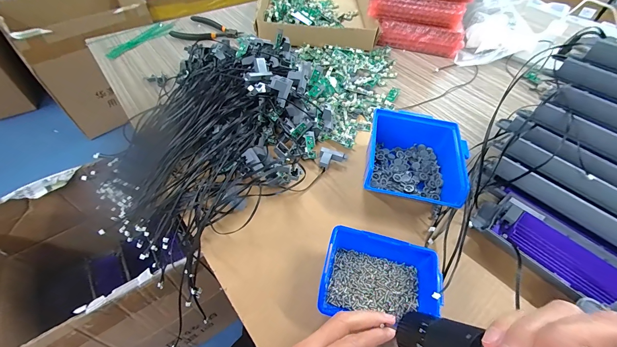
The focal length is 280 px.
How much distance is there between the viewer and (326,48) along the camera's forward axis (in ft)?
2.048

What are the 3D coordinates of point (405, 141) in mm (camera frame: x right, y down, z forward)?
(150, -49, 427)

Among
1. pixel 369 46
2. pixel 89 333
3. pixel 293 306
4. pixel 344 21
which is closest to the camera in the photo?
pixel 293 306

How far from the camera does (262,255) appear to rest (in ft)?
1.041

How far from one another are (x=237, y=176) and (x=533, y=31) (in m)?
0.748

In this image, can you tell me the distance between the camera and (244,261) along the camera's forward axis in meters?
0.314

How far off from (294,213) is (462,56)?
590mm

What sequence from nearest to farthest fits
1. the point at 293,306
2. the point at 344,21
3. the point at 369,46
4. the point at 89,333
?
the point at 293,306 < the point at 89,333 < the point at 369,46 < the point at 344,21

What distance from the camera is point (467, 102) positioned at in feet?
1.793

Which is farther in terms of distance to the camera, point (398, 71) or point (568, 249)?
point (398, 71)

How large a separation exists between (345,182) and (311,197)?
5.6cm

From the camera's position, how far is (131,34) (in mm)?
635

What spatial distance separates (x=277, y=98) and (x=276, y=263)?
0.235 metres

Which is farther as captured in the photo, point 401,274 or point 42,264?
point 42,264

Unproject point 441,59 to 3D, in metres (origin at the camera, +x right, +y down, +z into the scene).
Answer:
(0.313, -0.269, 0.652)

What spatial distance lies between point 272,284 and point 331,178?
0.546ft

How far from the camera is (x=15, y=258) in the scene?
2.293ft

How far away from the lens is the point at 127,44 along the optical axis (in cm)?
59.3

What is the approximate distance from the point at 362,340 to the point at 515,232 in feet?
0.812

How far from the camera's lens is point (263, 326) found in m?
0.276

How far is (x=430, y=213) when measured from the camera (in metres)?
0.366

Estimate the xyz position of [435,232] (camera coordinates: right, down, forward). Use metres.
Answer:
(0.158, 0.074, 0.345)

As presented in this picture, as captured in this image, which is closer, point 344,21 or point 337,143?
point 337,143
